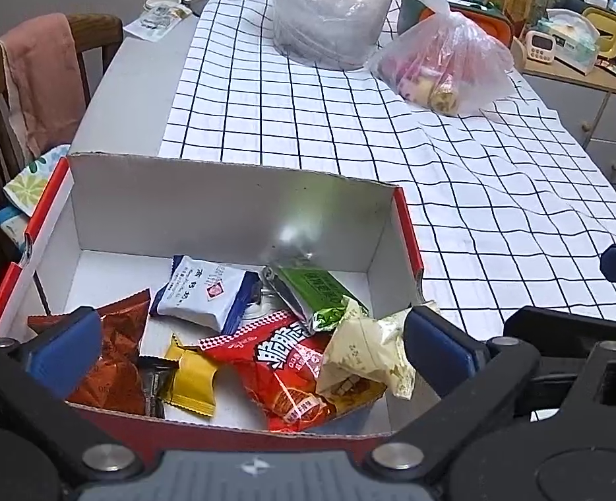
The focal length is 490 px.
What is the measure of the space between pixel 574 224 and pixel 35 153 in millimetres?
899

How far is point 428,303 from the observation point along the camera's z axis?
0.435 m

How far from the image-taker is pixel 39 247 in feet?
1.022

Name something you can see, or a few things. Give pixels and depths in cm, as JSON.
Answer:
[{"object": "red cardboard box", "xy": [219, 202], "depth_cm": 40.9}, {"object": "red packet", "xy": [293, 371], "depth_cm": 33.4}, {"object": "green packet", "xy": [311, 284], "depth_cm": 40.1}, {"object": "pinkish bag", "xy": [448, 63], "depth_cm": 70.7}, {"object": "pale yellow wrapper", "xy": [367, 347], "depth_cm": 29.5}, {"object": "checked tablecloth", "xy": [324, 123], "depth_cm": 66.9}]

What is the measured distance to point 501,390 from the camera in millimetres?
81

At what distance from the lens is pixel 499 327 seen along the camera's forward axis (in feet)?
1.512

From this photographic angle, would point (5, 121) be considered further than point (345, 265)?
Yes

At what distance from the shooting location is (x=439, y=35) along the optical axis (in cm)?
69.4

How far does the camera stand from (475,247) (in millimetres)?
536

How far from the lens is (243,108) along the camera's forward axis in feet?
2.176

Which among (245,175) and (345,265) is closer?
(245,175)

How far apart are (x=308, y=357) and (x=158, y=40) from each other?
67.7cm

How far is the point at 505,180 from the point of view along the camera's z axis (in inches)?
25.39

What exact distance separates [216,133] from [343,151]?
6.50 inches

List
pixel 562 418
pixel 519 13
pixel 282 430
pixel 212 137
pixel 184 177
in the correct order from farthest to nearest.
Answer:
pixel 519 13 → pixel 212 137 → pixel 184 177 → pixel 282 430 → pixel 562 418

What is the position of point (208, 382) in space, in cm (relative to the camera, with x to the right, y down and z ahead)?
(-7.0, 9.7, 34.4)

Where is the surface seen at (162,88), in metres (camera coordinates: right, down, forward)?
(-0.209, -0.233, 0.666)

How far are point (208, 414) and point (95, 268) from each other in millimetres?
178
